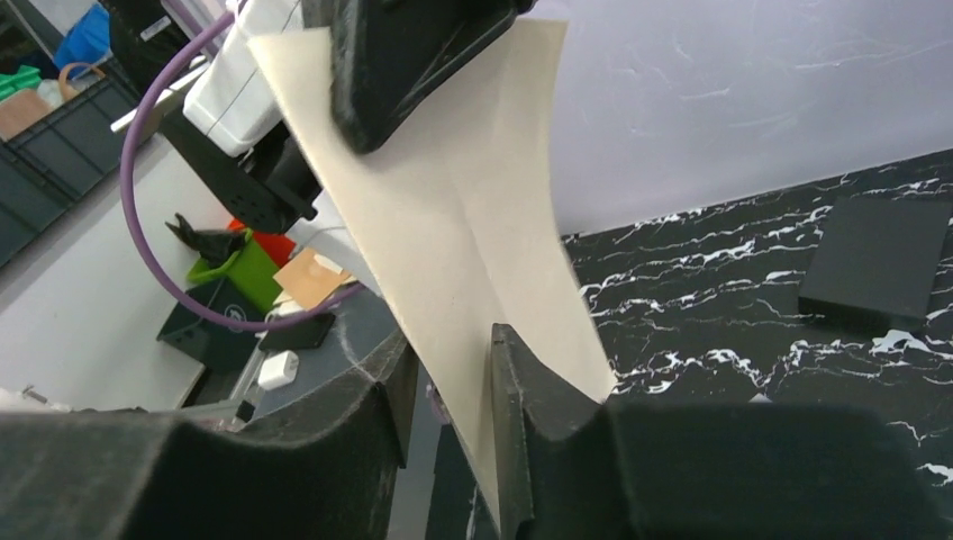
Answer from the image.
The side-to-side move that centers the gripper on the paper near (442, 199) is 0.2 cm to the left.
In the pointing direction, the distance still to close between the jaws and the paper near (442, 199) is 2.7 cm.
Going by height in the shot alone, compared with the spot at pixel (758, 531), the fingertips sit higher.
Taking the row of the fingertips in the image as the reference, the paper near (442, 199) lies above it.
